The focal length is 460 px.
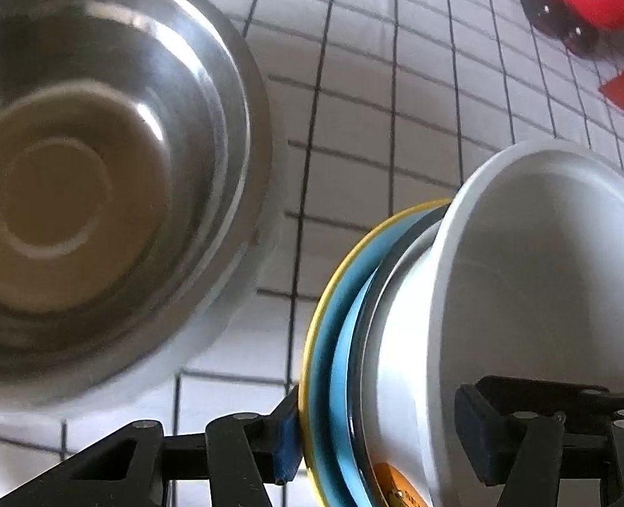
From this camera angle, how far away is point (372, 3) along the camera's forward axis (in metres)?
0.29

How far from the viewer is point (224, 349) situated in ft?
0.63

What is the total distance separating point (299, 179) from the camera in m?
0.23

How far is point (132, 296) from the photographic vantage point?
0.17m

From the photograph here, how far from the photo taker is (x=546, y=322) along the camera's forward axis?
16.3 centimetres

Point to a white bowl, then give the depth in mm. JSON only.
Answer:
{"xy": [567, 279], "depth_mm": 157}

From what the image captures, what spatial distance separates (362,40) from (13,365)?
0.26 meters

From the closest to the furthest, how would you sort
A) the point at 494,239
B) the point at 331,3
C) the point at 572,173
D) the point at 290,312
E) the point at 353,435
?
the point at 353,435
the point at 572,173
the point at 494,239
the point at 290,312
the point at 331,3

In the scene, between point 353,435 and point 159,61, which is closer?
point 353,435

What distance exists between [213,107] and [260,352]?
104 millimetres

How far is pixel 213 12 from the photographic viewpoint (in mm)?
164

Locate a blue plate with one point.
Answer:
(342, 345)

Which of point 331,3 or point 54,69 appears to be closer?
point 54,69

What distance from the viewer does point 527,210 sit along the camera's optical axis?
140mm

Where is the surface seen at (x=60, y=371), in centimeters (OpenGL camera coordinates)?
(-7.2, -3.1, -11.2)

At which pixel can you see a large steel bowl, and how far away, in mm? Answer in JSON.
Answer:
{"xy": [69, 185], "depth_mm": 179}

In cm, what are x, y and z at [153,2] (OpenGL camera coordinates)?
(-6.8, 10.2, -16.1)

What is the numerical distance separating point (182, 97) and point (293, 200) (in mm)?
74

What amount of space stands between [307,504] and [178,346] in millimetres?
100

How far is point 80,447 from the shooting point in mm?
157
